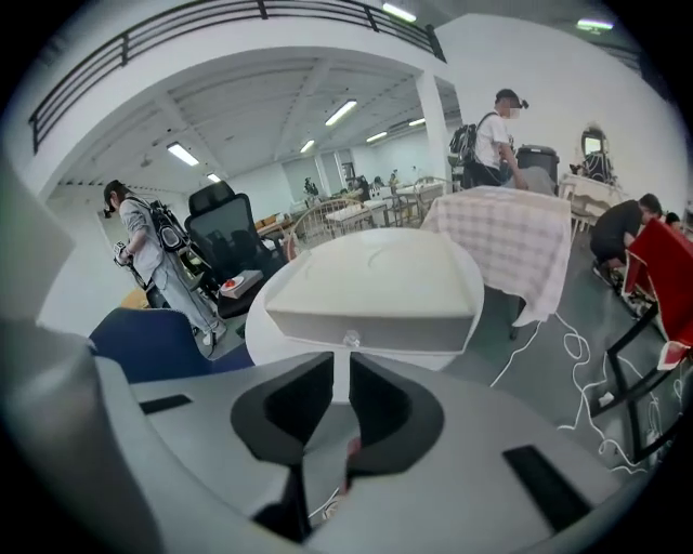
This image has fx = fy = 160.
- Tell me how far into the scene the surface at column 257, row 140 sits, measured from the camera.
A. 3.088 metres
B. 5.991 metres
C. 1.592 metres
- A.
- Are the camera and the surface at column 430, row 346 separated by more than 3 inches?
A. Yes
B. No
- A.
